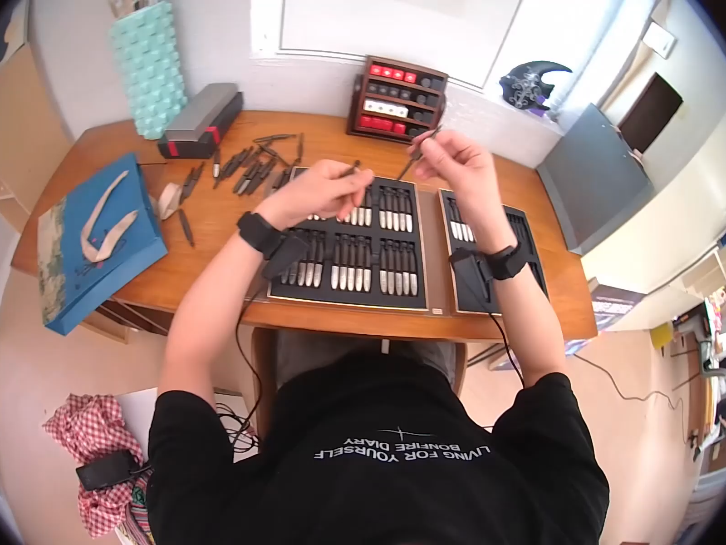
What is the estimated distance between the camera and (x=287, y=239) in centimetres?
33.3

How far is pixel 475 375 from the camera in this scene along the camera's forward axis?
107.2 centimetres

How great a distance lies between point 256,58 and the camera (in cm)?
45.0

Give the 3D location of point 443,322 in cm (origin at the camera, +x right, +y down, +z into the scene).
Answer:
(12.3, 7.6, 41.1)

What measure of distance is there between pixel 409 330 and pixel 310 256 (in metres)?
0.178

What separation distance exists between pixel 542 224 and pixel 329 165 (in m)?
0.528

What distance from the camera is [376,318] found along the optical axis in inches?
15.19

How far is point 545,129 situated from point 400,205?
512 millimetres

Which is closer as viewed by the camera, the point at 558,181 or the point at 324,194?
the point at 324,194

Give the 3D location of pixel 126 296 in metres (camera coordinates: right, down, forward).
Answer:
(-0.379, 0.039, 0.327)

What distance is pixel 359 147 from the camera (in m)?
0.553

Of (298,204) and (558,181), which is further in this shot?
(558,181)

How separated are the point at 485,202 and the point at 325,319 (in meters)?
0.249

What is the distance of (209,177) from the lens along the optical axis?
1.452ft

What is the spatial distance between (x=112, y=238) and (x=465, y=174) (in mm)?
490

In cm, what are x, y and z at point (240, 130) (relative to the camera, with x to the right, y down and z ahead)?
(-26.5, -31.0, 51.1)

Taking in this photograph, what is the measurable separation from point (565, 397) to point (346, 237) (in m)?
0.386

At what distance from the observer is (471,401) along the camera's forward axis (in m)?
0.934

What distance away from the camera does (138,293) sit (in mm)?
329

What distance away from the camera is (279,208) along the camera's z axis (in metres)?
0.308
